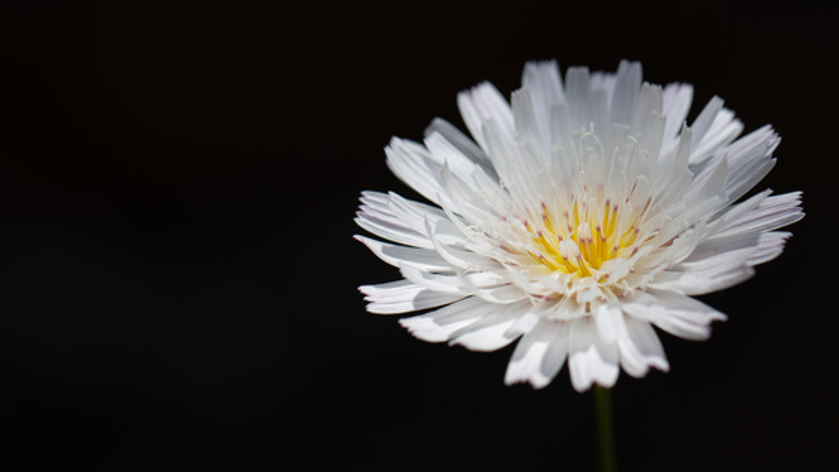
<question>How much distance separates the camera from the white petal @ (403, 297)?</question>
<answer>4.3 inches</answer>
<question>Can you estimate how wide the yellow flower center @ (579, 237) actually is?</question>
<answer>0.4 inches</answer>
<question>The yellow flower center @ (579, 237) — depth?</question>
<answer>4.8 inches</answer>
